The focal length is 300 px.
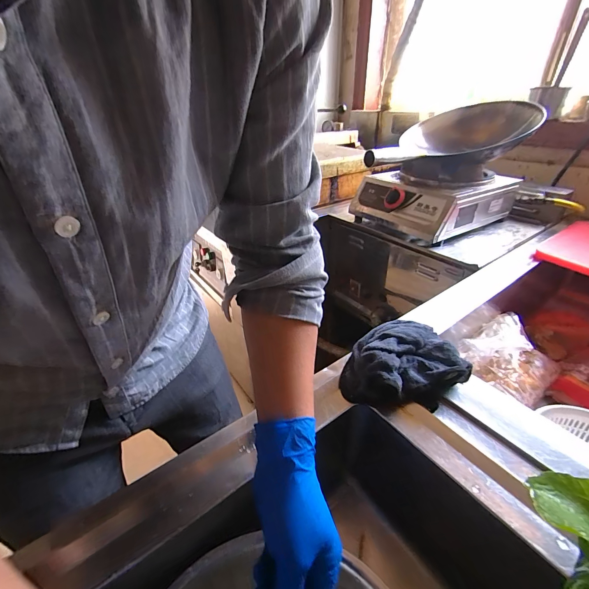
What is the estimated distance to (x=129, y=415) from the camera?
17.26 inches

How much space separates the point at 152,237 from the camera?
0.634ft

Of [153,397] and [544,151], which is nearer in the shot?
[153,397]

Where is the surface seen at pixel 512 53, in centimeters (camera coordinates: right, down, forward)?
(72.4, -80.1, 100.6)

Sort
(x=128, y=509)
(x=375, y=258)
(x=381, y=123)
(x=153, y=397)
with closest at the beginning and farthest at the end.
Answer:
(x=128, y=509) → (x=153, y=397) → (x=375, y=258) → (x=381, y=123)

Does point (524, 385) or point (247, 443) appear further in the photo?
point (524, 385)

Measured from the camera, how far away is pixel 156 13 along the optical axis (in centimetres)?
14.0

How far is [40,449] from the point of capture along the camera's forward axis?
372 millimetres

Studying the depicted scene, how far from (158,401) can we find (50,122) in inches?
16.73

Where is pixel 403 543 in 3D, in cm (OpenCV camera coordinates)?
(14.9, 34.3, 41.6)

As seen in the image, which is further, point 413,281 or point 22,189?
point 413,281

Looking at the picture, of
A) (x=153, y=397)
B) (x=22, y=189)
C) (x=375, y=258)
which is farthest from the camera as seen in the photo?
(x=375, y=258)

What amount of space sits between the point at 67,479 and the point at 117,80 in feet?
1.727

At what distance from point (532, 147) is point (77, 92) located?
1.400m

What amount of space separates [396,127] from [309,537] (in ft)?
5.036

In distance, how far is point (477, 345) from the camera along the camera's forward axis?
1.949ft

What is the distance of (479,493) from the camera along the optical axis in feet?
0.993

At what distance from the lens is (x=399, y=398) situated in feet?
1.232

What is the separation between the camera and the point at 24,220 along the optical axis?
0.477 ft

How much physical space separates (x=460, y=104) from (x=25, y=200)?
1.449 metres

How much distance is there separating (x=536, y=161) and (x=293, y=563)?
4.456 feet

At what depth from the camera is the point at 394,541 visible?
1.382 ft

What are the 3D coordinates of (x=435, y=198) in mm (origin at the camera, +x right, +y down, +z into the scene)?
(349, -238, 749)
